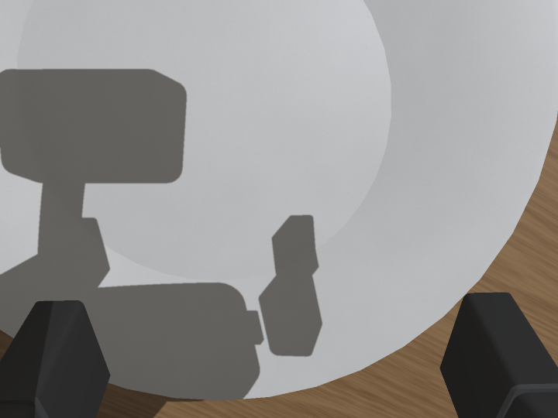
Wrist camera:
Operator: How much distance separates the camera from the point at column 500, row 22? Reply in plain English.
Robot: In camera coordinates, the point at column 500, row 22 has a depth of 13.4 cm.
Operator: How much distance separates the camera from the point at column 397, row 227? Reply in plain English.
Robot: In camera coordinates, the point at column 397, row 227 has a depth of 16.7 cm.
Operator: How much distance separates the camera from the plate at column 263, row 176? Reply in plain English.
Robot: In camera coordinates, the plate at column 263, row 176 has a depth of 16.5 cm.
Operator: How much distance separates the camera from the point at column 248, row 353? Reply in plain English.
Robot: In camera coordinates, the point at column 248, row 353 has a depth of 18.4 cm.
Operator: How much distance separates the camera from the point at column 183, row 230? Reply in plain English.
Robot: In camera coordinates, the point at column 183, row 230 has a depth of 17.4 cm.
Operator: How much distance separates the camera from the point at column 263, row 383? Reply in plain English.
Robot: In camera coordinates, the point at column 263, row 383 has a depth of 18.4 cm.
